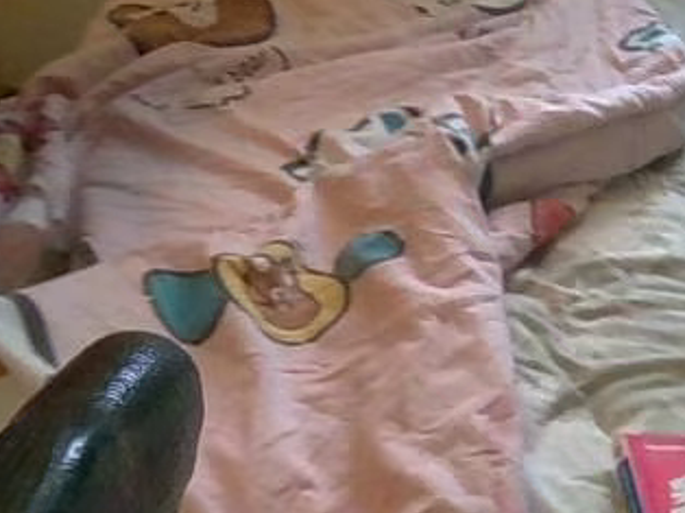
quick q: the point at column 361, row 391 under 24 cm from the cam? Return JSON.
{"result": false}
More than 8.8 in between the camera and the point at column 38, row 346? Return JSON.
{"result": true}
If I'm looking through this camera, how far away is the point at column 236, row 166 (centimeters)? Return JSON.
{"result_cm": 64.2}
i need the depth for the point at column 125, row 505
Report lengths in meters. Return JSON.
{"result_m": 0.078}
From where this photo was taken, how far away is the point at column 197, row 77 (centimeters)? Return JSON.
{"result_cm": 78.7}
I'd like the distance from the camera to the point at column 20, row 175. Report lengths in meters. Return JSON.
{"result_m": 0.611}
